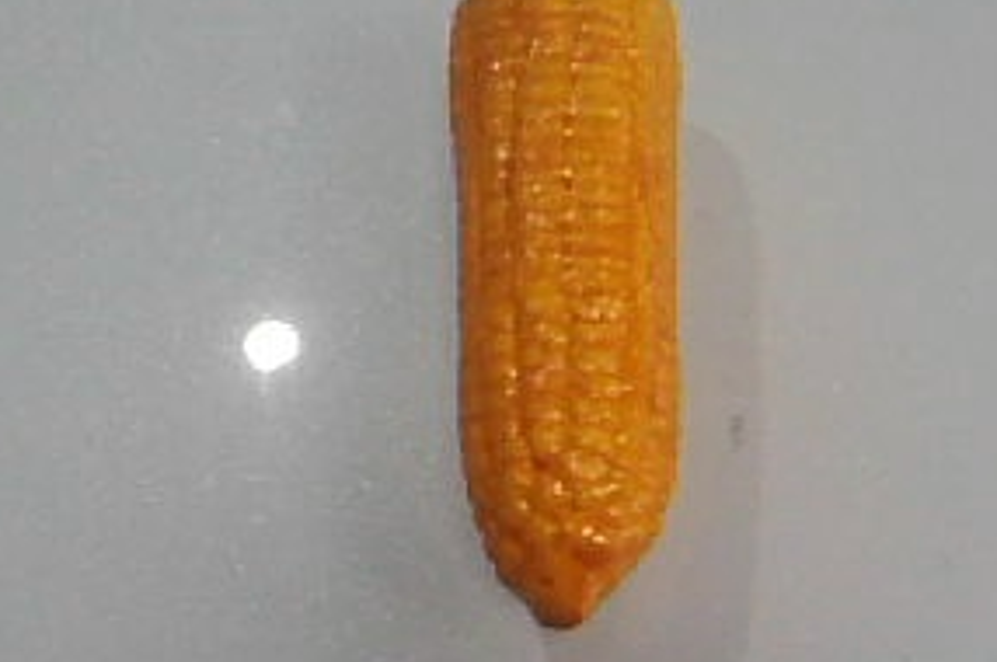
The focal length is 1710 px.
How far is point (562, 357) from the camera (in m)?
0.29
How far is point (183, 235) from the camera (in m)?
0.36
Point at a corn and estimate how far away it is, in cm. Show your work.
Pixel: (562, 29)
Opposite edges: (461, 280), (674, 280)
Apparent size = 674 - 461 = 213 px
Physical size ≈ 3.8 cm
Depth = focal length × physical size / apparent size = 1710 × 3.8 / 213 = 30.5 cm
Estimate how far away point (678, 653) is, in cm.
30.8
